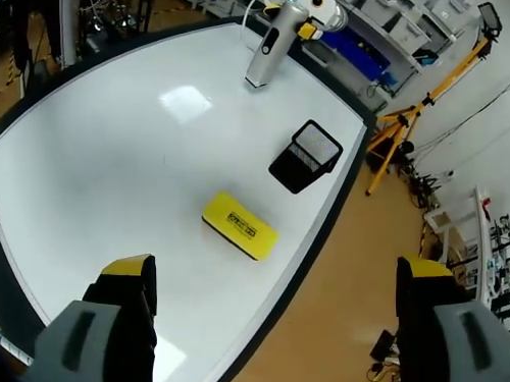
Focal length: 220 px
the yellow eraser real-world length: 10.8 centimetres
